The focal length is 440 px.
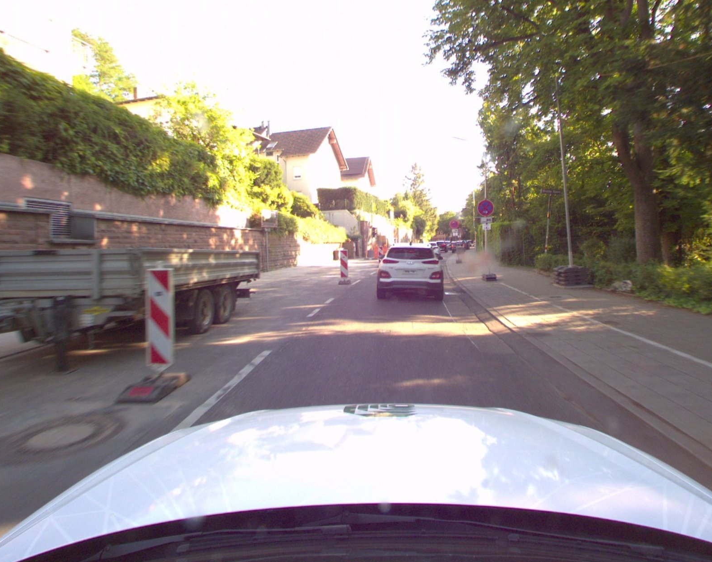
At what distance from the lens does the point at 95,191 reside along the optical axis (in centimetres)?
1274

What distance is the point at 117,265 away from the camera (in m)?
5.63

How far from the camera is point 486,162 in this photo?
28990mm

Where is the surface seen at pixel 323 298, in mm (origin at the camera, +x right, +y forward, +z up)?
(-874, 12265, -452)

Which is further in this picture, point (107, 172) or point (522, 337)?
point (107, 172)

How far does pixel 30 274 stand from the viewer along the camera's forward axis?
5743 mm

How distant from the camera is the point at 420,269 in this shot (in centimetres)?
1112

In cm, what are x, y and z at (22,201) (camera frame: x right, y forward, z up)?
(-776, 1038, 185)

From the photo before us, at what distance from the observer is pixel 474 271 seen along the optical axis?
2121 centimetres

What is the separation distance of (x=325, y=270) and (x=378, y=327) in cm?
1755

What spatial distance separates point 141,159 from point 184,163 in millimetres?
2511

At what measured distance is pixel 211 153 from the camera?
2074 cm

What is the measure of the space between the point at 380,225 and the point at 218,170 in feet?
109

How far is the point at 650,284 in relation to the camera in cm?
932

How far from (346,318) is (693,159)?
7043 millimetres

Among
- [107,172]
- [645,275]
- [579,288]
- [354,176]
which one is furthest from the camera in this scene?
[354,176]

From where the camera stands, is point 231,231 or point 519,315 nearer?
point 519,315

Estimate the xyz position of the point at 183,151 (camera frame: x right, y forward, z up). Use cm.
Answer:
(-714, 1794, 532)

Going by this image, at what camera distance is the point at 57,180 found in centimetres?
1139

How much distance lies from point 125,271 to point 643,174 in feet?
44.2

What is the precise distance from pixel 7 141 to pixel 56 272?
6.72m

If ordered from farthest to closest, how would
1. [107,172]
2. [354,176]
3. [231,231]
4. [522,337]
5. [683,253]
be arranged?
1. [354,176]
2. [231,231]
3. [683,253]
4. [107,172]
5. [522,337]

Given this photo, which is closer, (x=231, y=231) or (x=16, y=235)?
(x=16, y=235)
